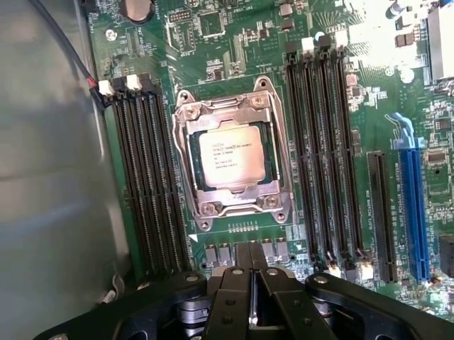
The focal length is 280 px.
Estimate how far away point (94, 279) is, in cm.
18.1
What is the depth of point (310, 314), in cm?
7.8
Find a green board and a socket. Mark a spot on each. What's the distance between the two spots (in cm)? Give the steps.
Green board: at (355, 177), depth ≈ 18.7 cm
Socket: at (233, 152), depth ≈ 19.1 cm
Difference across the image ≈ 8.4 cm
Depth difference = 19.1 − 18.7 = 0.4 cm
Straight-line distance = √(difference across the image² + depth difference²) = √(8.4² + 0.4²) = 8.4 cm
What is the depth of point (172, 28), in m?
0.195
